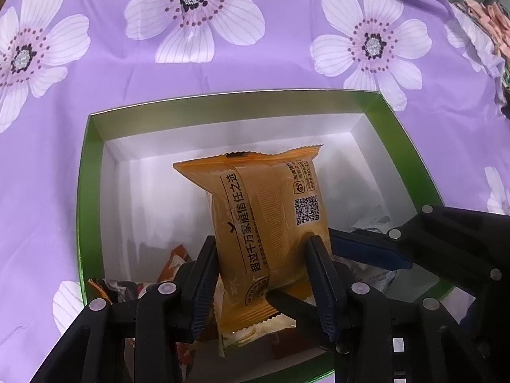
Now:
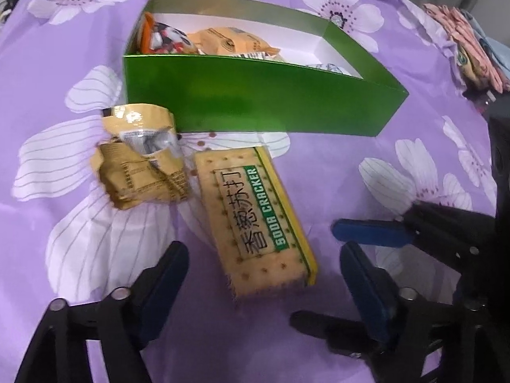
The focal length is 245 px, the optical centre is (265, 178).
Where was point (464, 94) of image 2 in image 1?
[502, 110]
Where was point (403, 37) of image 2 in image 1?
[452, 63]
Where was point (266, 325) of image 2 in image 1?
out of view
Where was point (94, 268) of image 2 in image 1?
out of view
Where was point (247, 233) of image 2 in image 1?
out of view
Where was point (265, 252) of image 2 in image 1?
out of view
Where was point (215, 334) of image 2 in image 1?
out of view
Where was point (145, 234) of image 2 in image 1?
out of view
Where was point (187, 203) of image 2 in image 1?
out of view
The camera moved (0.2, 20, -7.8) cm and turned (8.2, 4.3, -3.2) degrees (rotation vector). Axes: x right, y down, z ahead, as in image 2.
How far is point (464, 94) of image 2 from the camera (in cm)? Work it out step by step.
Same point in image 1: (502, 110)
Lens distortion: too large to triangulate
Depth by eye ≈ 61.7 cm
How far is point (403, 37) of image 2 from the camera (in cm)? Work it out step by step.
Same point in image 1: (452, 63)
Lens distortion: too large to triangulate
Depth by eye ≈ 47.0 cm
